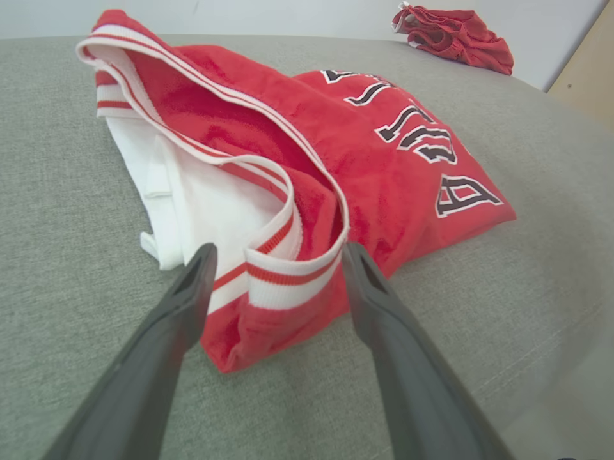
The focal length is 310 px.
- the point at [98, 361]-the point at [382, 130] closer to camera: point at [98, 361]
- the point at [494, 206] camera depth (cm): 21
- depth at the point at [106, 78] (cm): 16
